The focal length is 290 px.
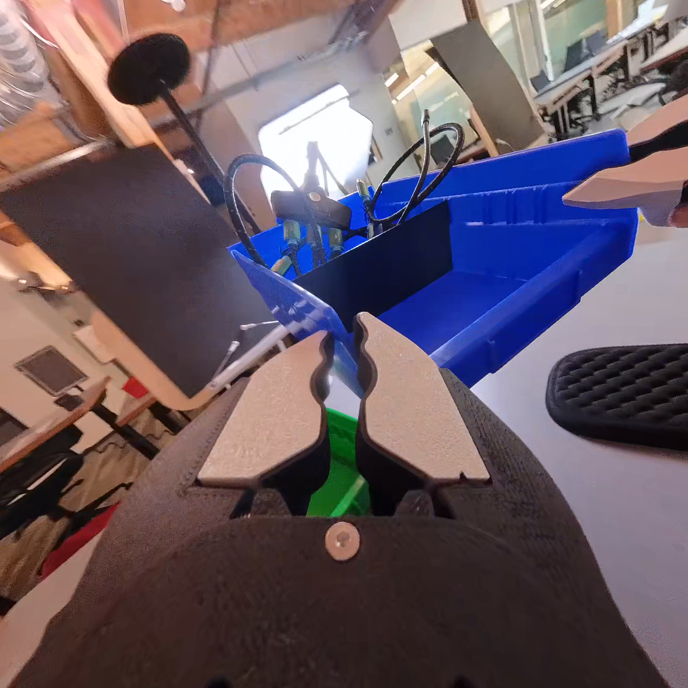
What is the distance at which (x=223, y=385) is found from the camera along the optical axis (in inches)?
20.78

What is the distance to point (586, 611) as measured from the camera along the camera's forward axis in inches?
1.78

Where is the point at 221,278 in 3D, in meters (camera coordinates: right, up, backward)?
(-0.246, 0.131, -0.579)

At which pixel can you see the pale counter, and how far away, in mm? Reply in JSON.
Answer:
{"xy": [615, 513], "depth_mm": 239}

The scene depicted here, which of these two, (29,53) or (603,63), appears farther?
(603,63)

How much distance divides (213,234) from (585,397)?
25.80 inches

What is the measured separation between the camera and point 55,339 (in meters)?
3.56

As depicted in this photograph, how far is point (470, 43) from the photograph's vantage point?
934 mm

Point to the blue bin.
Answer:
(502, 297)

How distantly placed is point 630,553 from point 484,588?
0.938 feet

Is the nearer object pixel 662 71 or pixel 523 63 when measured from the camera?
pixel 662 71

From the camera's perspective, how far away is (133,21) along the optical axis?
2791 mm

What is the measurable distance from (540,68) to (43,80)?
20.157 ft

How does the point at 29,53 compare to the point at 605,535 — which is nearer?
the point at 605,535

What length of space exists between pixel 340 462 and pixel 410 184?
383 mm

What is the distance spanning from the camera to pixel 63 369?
2.06 m

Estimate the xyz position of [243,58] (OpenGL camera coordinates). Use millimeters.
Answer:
(-1407, 3990, -4041)

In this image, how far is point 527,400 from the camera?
36.3 centimetres

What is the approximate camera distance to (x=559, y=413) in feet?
1.03
